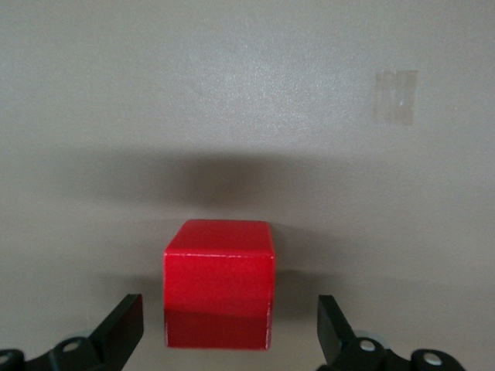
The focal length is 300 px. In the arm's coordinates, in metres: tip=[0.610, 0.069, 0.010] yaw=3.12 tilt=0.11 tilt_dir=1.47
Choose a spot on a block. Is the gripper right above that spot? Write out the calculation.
Block: at (218, 284)
Going straight down, the gripper lands at: (231, 302)
Gap right in the image ≈ -0.003 m
Gap up in the image ≈ 0.027 m
Image right, in the arm's axes = (cos(yaw), sin(yaw)) = (cos(3.12), sin(3.12)) = (-1.000, 0.022)
Image up, in the arm's axes = (-sin(yaw), cos(yaw)) = (-0.022, -1.000)
Move = gap right * image right + gap up * image up = -0.003 * (-1.000, 0.022) + 0.027 * (-0.022, -1.000) = (0.002, -0.027) m
Target = tip + move = (0.610, 0.069) + (0.002, -0.027) = (0.612, 0.042) m
Length of the move = sqrt(0.002^2 + (-0.027)^2) = 0.027 m
Lined up (within 0.02 m)? 0.027 >= 0.02, so no
